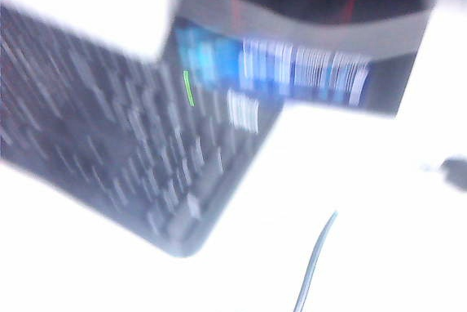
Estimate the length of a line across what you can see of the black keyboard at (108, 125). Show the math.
Physical size ≈ 12.2 cm
Endpoints: (75, 196), (139, 61)
Size in pixels = √((139 - 75)² + (196 - 61)²) = 149 px
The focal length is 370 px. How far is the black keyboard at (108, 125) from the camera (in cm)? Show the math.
Depth = focal length · physical size / size in pixels = 370 · 12.2 / 149 = 30.3 cm
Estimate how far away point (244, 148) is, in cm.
28.3
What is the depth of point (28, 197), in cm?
30.5
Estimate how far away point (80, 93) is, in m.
0.31
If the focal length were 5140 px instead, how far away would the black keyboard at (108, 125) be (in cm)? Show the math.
Depth = focal length · physical size / size in pixels = 5140 · 12.2 / 149 = 420.9 cm
